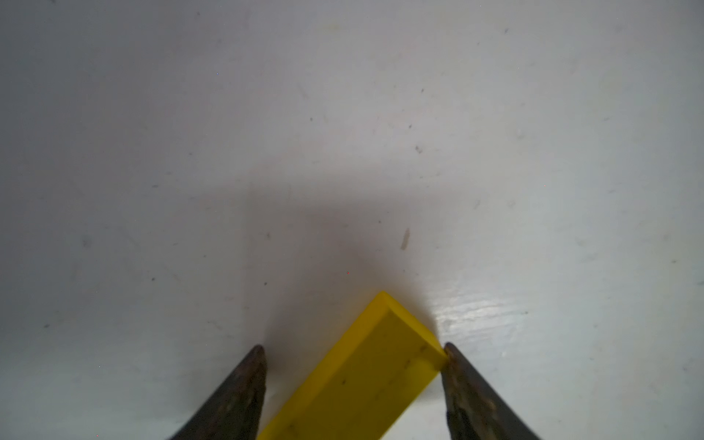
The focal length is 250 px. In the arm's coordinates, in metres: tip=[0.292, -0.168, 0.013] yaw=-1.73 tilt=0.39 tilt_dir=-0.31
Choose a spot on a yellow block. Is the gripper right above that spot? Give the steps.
Yellow block: pixel (373, 373)
Where the gripper would land: (351, 355)
Error right in the picture ≈ 0.007 m
Error up in the picture ≈ 0.003 m
Picture right, in the arm's axes = (cos(yaw), sin(yaw)) = (cos(-1.73), sin(-1.73)) = (-0.159, -0.987)
Picture up, in the arm's axes = (-sin(yaw), cos(yaw)) = (0.987, -0.159)
Move = error right · picture right + error up · picture up = 0.007 · (-0.159, -0.987) + 0.003 · (0.987, -0.159) = (0.002, -0.007) m
Goal = tip + move = (0.292, -0.168) + (0.002, -0.007) = (0.294, -0.175) m
Length of the move = √(0.002² + (-0.007)²) = 0.007 m
Lined up (within 0.02 m)? 0.007 < 0.02, so yes
